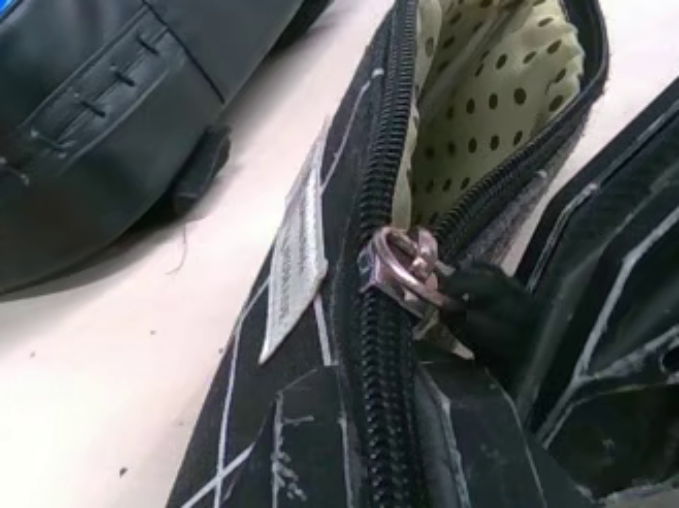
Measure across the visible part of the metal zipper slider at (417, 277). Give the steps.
Real span ~ 1.1 cm
Edges: (371, 240), (447, 301)
Apparent span = sqrt((447 - 371)**2 + (301 - 240)**2) = 97 px
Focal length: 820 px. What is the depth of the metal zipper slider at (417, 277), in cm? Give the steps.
Depth = focal length * real span / apparent span = 820 * 1.1 / 97 = 9.3 cm
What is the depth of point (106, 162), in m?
0.341
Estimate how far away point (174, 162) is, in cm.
35.9
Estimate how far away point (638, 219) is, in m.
0.083
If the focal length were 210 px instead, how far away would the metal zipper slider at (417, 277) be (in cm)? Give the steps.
Depth = focal length * real span / apparent span = 210 * 1.1 / 97 = 2.4 cm
